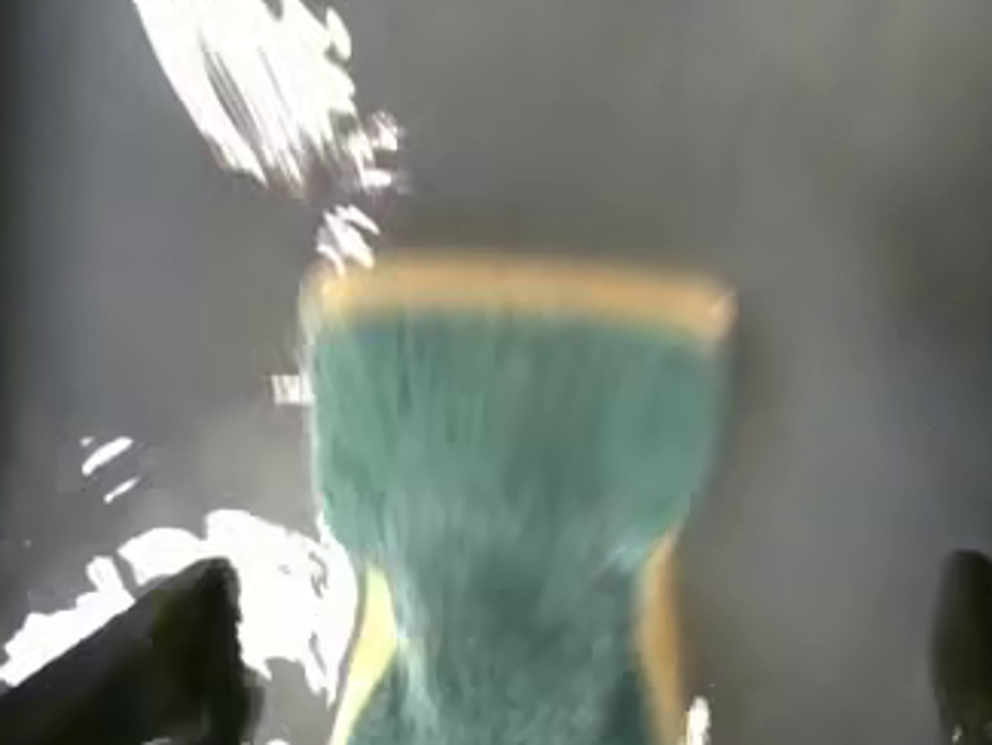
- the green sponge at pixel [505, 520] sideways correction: Left by 1.1 centimetres.
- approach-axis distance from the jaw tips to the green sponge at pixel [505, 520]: 3.2 centimetres.
